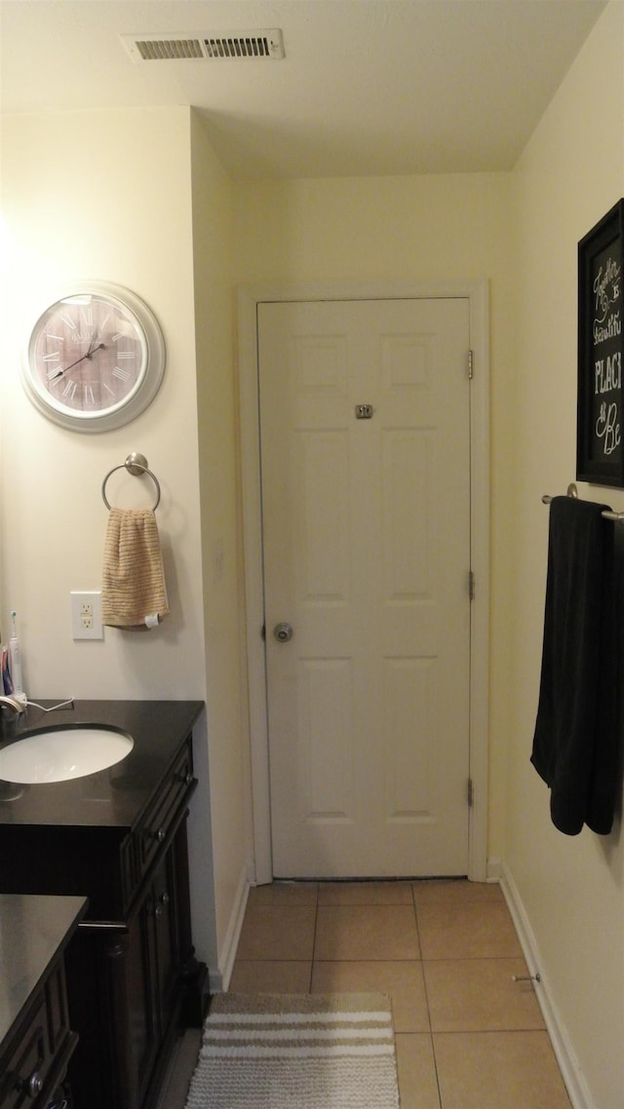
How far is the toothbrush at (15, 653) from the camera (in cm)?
200.4
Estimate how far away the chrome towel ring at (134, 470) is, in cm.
194.5
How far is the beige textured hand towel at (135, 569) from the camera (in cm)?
190.2
